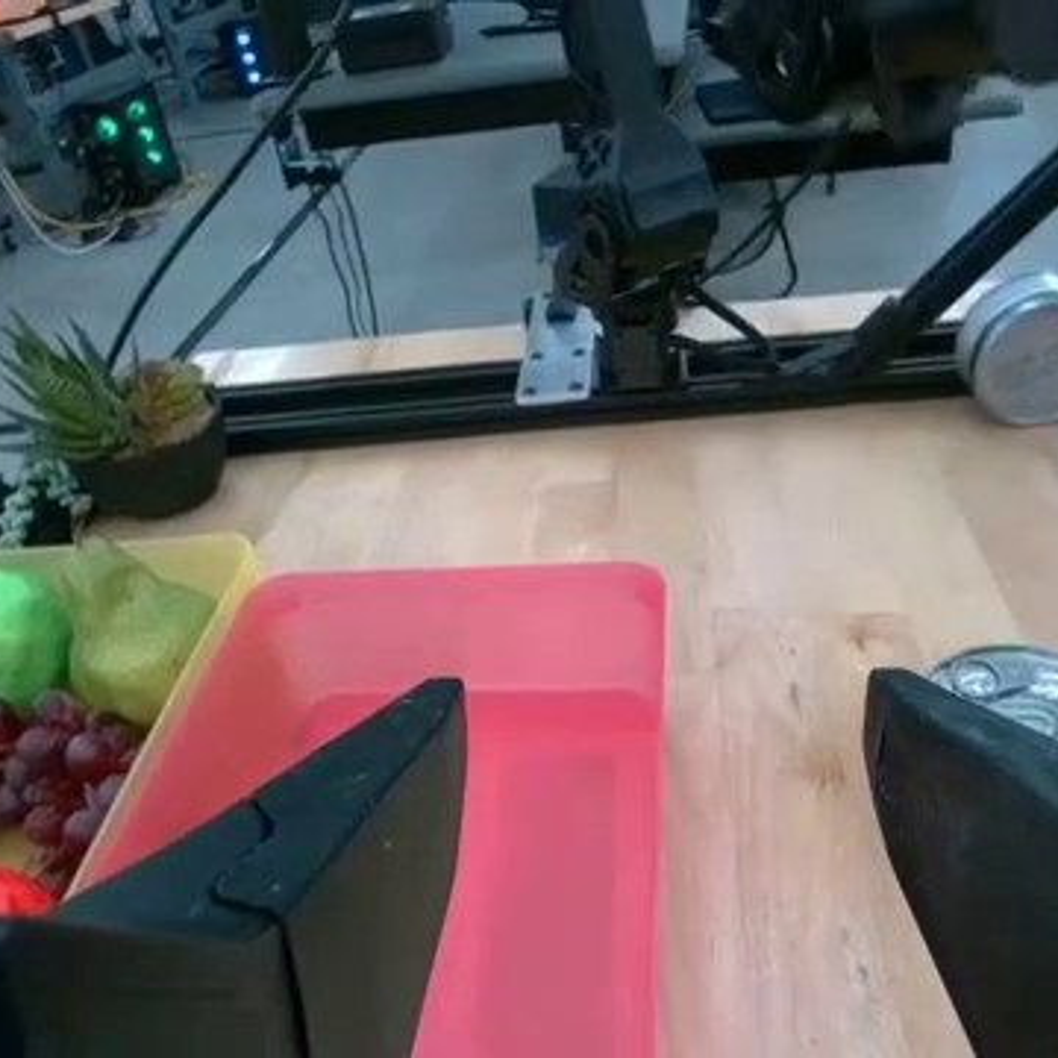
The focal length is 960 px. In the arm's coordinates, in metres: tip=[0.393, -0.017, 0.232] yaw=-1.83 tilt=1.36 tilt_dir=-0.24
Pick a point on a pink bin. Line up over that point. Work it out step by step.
Pink bin: at (548, 633)
Going straight down, the gripper lands: below the picture
Error right in the picture ≈ -0.044 m
Error up in the picture ≈ 0.264 m
Picture right, in the arm's axes = (cos(yaw), sin(yaw)) = (cos(-1.83), sin(-1.83)) = (-0.256, -0.967)
Picture up, in the arm's axes = (-sin(yaw), cos(yaw)) = (0.967, -0.256)
Move = error right × picture right + error up × picture up = -0.044 × (-0.256, -0.967) + 0.264 × (0.967, -0.256) = (0.267, -0.025) m
Target = tip + move = (0.393, -0.017) + (0.267, -0.025) = (0.660, -0.042) m
Distance to move = √(0.267² + (-0.025)²) = 0.268 m
Lined up before the move (within 0.02 m)? 0.268 ≥ 0.02, so no
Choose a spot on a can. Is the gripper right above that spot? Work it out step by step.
Can: at (1030, 686)
Going straight down, the gripper lands: below the picture
Error right in the picture ≈ 0.146 m
Error up in the picture ≈ 0.196 m
Picture right, in the arm's axes = (cos(yaw), sin(yaw)) = (cos(-1.83), sin(-1.83)) = (-0.256, -0.967)
Picture up, in the arm's axes = (-sin(yaw), cos(yaw)) = (0.967, -0.256)
Move = error right × picture right + error up × picture up = 0.146 × (-0.256, -0.967) + 0.196 × (0.967, -0.256) = (0.152, -0.191) m
Target = tip + move = (0.393, -0.017) + (0.152, -0.191) = (0.545, -0.208) m
Distance to move = √(0.152² + (-0.191)²) = 0.244 m
Lined up (within 0.02 m)? 0.244 ≥ 0.02, so no
